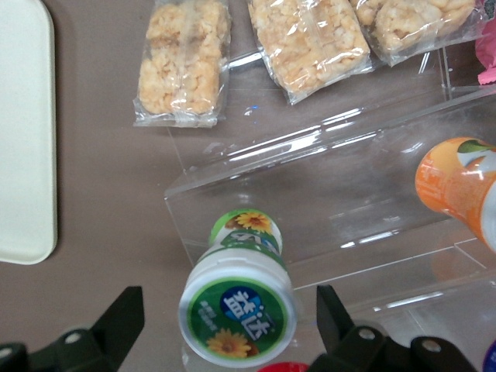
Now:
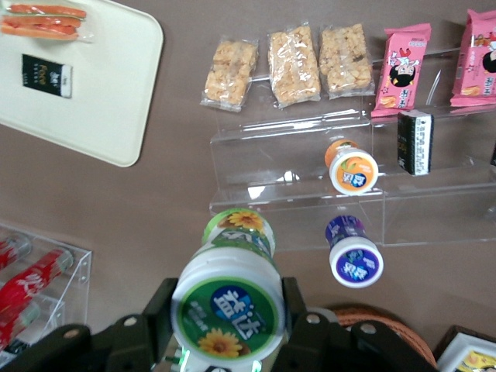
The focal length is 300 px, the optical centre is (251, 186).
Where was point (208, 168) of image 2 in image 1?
[181, 239]
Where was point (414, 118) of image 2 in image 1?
out of view
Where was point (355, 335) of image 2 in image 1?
on the gripper
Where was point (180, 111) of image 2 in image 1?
[112, 149]
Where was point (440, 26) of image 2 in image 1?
out of view
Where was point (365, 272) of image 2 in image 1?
out of view
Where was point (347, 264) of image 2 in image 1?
out of view
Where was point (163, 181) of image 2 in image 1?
[107, 275]
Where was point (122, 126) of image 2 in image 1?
[17, 195]
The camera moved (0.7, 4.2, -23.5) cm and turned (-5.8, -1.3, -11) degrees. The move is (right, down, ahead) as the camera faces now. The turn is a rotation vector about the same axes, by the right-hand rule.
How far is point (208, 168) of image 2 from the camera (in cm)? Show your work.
In image 1: (181, 239)
Lens distortion: small
Corrected for the turn = (181, 239) rotated by (5.8, 1.3, 11) degrees = (183, 195)
Disparity in y = 195 − 168 = 27 px
Pixels from centre = 195 − 186 = 9 px
Depth = (focal length × move down − pixels from centre × move ahead) ÷ disparity = (300 × 4.2 − 9 × (-23.5)) ÷ 27 = (1260 − (-211.5)) ÷ 27 = 1471.5 ÷ 27 = 54.5 cm
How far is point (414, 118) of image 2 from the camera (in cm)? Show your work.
In image 1: out of view, so can't triangulate
Depth ≈ 35.0 cm
